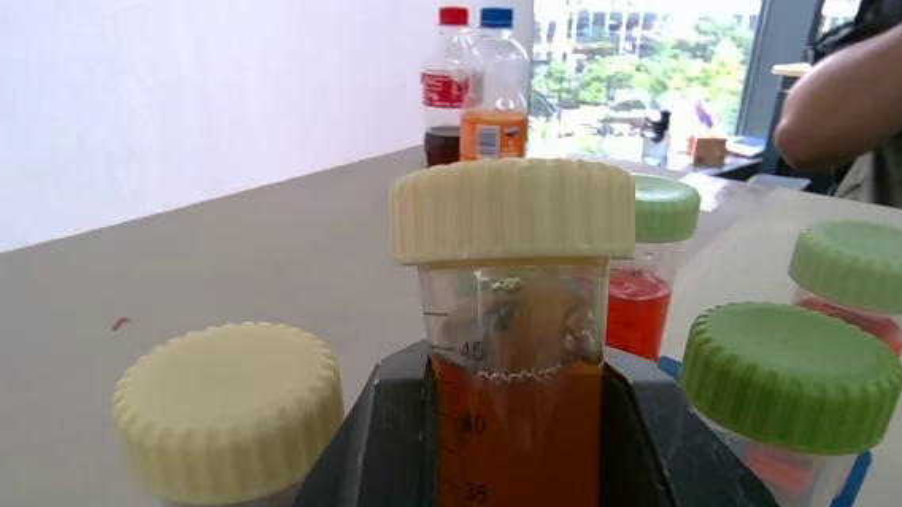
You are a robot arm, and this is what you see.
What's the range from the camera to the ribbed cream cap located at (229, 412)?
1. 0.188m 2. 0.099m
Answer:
2. 0.099m
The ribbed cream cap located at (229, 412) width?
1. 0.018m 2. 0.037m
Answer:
2. 0.037m
